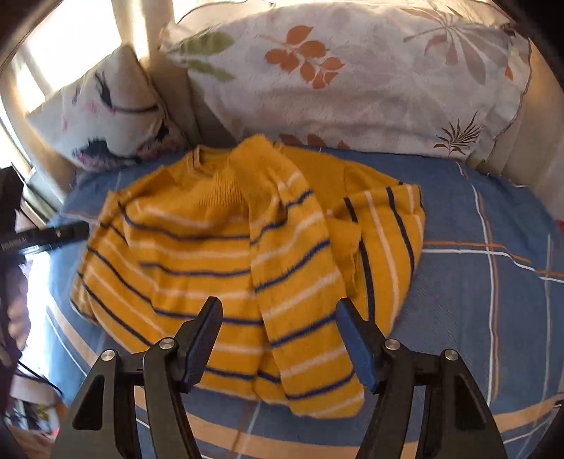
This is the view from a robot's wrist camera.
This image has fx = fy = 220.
From the lens, the leaf-print pillow at (353, 78) is about 18 cm away.
From the lens, the point at (233, 368) is about 14 cm away.
From the lens, the striped panel at (388, 247) is about 17 cm away.
From the lens, the point at (115, 165) is about 36 cm away.
From the lens, the point at (341, 241) is about 17 cm away.
From the lens, the point at (159, 88) is about 27 cm away.
Seen from the camera, the point at (190, 333) lies at a depth of 8 cm.
The depth of the point at (428, 223) is 20 cm.
